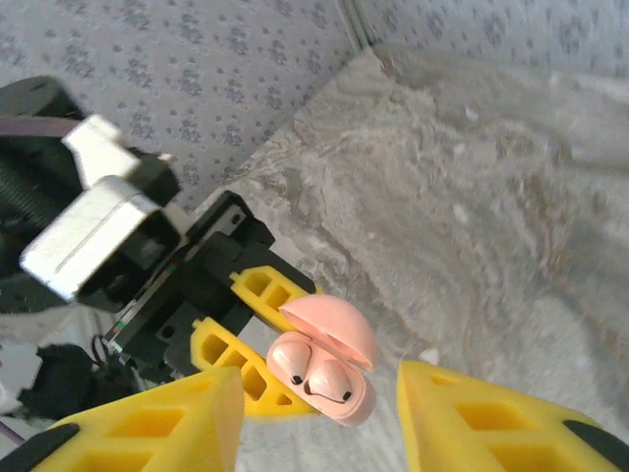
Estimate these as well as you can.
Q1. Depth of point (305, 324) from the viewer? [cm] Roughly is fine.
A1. 16 centimetres

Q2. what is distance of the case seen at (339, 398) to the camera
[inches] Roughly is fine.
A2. 6 inches

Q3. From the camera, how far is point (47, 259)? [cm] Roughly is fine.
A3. 12 centimetres

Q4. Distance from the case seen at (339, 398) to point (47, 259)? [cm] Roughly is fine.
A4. 11 centimetres

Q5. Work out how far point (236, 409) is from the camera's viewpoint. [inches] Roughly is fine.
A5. 4 inches

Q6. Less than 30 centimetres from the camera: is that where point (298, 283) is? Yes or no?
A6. Yes

